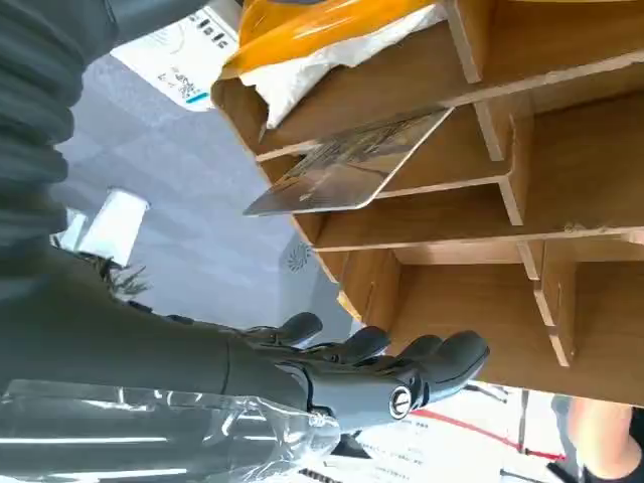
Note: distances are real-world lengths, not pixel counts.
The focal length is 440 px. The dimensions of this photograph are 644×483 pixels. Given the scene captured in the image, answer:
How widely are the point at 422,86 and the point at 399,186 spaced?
0.119ft

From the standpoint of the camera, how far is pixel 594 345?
178 millimetres

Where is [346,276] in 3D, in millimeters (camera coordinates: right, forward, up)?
(13, 228, -18)

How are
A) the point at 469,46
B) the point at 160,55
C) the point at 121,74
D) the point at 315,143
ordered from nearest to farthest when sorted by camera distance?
the point at 469,46
the point at 315,143
the point at 160,55
the point at 121,74

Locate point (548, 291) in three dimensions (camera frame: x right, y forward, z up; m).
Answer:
(0.088, 0.162, -0.019)

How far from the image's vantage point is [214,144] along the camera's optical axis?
194.5 cm

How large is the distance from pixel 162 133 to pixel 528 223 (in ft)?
6.697

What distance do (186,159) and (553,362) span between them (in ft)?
7.066

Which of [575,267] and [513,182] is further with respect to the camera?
[575,267]

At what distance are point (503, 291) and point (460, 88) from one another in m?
0.127

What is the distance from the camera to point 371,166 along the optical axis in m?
0.119

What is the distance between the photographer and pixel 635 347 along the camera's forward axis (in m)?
0.168

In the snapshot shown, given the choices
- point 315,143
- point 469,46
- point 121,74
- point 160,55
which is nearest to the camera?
point 469,46

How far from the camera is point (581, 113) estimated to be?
149 millimetres

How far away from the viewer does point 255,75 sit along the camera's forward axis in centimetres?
16.8

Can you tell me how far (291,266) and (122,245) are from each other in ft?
5.728

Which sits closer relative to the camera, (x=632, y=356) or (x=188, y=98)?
(x=632, y=356)

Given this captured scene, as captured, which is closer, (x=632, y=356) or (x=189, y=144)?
(x=632, y=356)

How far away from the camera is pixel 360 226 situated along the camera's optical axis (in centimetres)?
19.7

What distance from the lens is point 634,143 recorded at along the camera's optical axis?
13.2 cm

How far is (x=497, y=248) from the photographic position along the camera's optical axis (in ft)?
0.708

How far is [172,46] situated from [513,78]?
0.170m

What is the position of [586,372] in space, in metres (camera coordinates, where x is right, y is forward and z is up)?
(0.112, 0.175, -0.056)
